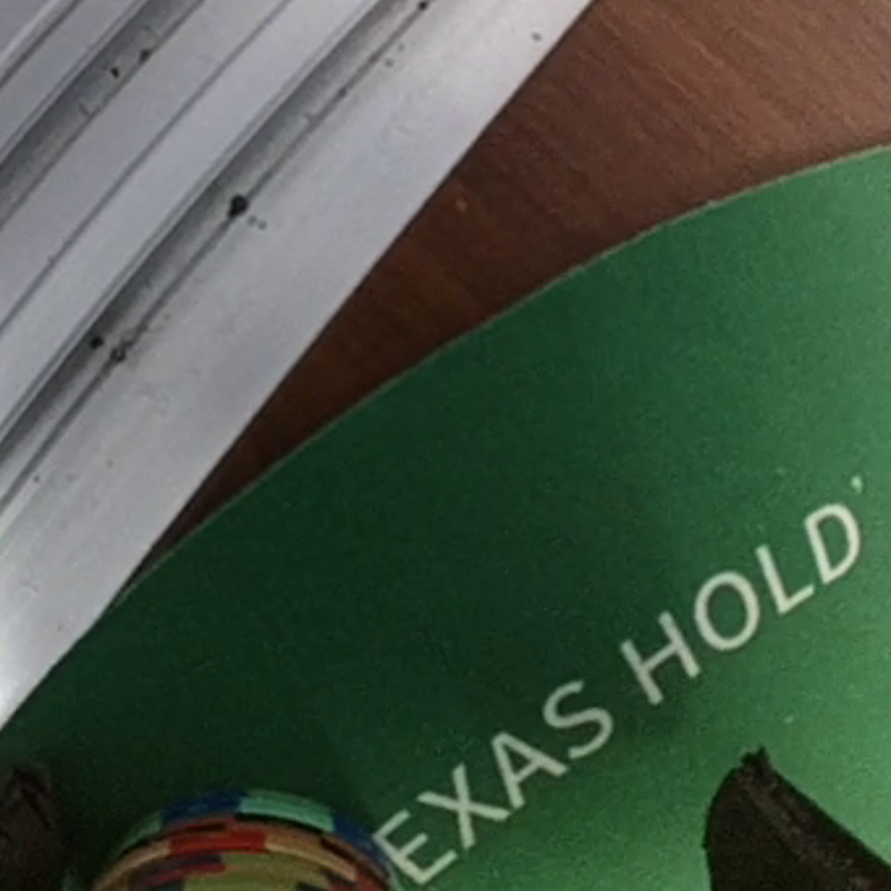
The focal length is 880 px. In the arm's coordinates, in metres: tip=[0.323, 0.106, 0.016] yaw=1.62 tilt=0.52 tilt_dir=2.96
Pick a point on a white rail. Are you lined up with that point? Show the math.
White rail: at (169, 318)
Where the gripper would land: (384, 822)
Offset right in the image ≈ -0.026 m
Offset up in the image ≈ 0.060 m
Image right, in the arm's axes = (cos(yaw), sin(yaw)) = (cos(1.62), sin(1.62)) = (-0.049, 0.999)
Image up, in the arm's axes = (-sin(yaw), cos(yaw)) = (-0.999, -0.049)
Move = offset right × image right + offset up × image up = -0.026 × (-0.049, 0.999) + 0.060 × (-0.999, -0.049) = (-0.059, -0.029) m
New position = tip + move = (0.323, 0.106) + (-0.059, -0.029) = (0.264, 0.077) m
Length of the move = √((-0.059)² + (-0.029)²) = 0.066 m
Lined up (within 0.02 m)? 0.066 ≥ 0.02, so no
